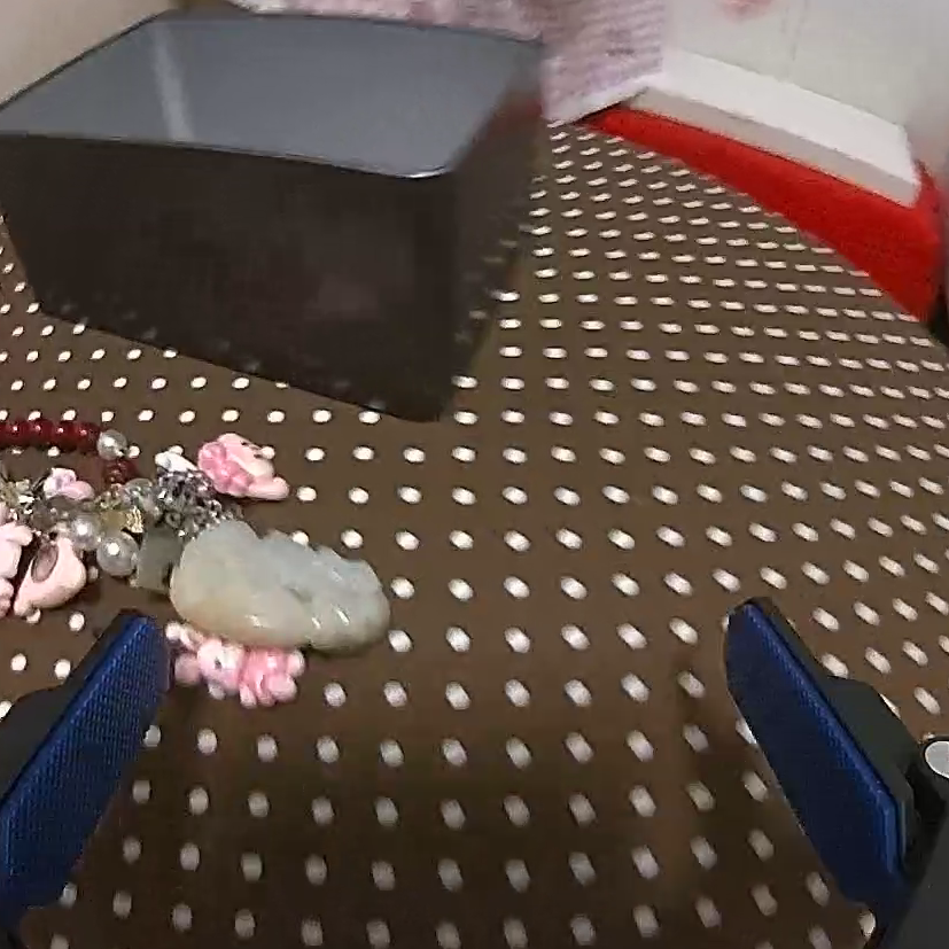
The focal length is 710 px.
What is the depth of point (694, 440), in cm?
17.5
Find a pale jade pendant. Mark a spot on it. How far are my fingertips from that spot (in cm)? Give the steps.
Where the fingertips would meet: pixel (444, 620), depth ≈ 12.9 cm
Pale jade pendant: pixel (280, 591), depth ≈ 13.3 cm
Ahead = object depth - fingertip depth = 13.3 - 12.9 = 0.4 cm
Right of the fingertips ≈ -3.2 cm
Down from the fingertips ≈ -0.4 cm
Total distance = sqrt(ahead^2 + right^2 + down^2) = sqrt(0.4^2 + (-3.2)^2 + (-0.4)^2) = 3.2 cm
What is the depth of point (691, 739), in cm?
12.5
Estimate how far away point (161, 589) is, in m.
0.140
